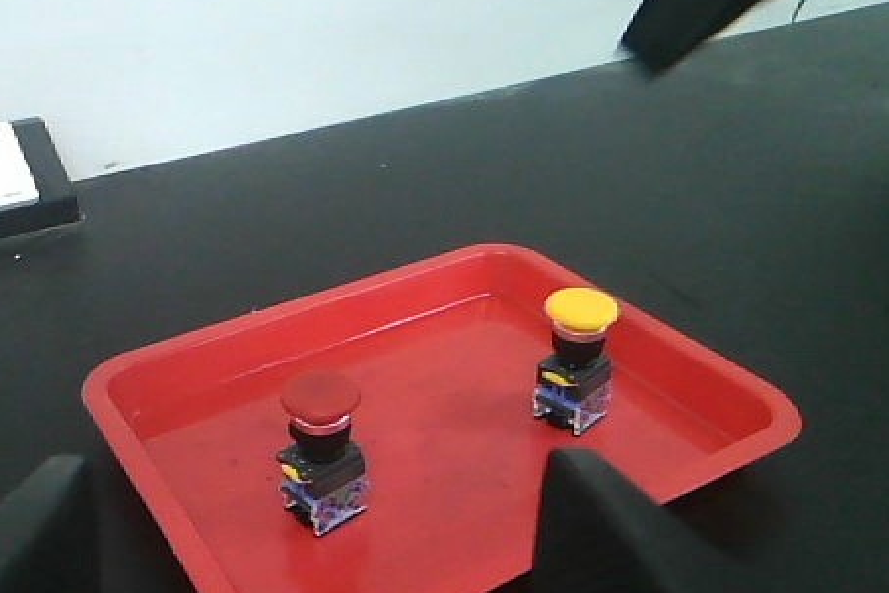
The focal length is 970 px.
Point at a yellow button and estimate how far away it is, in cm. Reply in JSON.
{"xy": [578, 308], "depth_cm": 52.5}
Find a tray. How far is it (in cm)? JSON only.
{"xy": [444, 337], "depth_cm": 64.6}
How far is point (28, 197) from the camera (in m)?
0.806
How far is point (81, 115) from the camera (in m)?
0.890
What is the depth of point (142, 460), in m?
0.493
